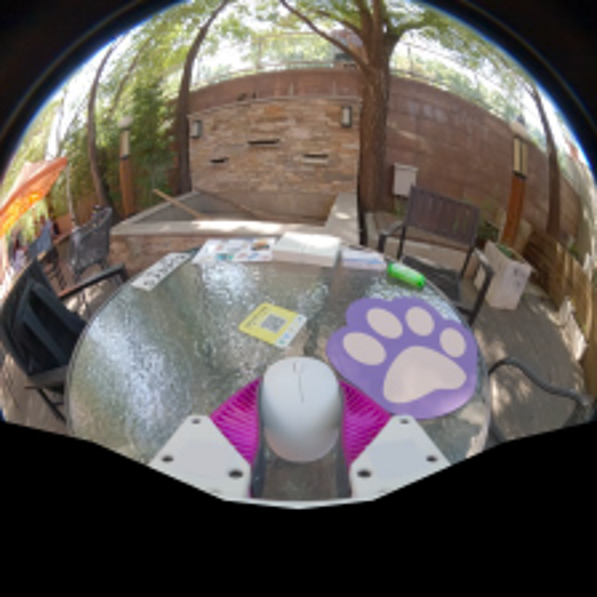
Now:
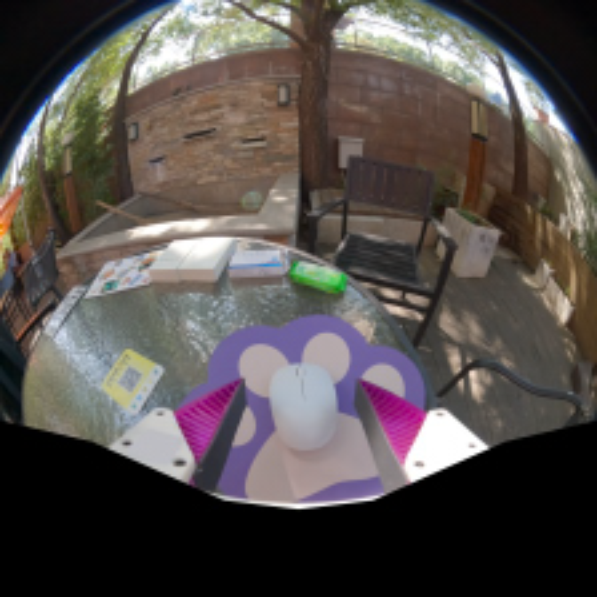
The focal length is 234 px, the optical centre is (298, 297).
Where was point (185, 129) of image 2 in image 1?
[249, 135]
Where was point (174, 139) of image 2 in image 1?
[238, 144]
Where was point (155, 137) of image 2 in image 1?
[219, 138]
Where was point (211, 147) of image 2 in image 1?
[274, 157]
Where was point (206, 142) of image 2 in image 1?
[270, 151]
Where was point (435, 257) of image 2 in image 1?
[473, 287]
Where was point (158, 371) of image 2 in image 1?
[302, 319]
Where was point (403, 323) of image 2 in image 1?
hidden
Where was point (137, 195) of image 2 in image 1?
[194, 192]
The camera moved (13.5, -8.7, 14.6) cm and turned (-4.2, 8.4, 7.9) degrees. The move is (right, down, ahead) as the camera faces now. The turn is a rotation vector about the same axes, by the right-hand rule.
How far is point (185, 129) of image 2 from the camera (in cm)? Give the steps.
Same point in image 1: (249, 135)
Lens distortion: too large to triangulate
Depth ≈ 221.9 cm
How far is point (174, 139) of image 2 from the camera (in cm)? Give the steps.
Same point in image 1: (238, 144)
Lens distortion: too large to triangulate
Depth ≈ 230.0 cm
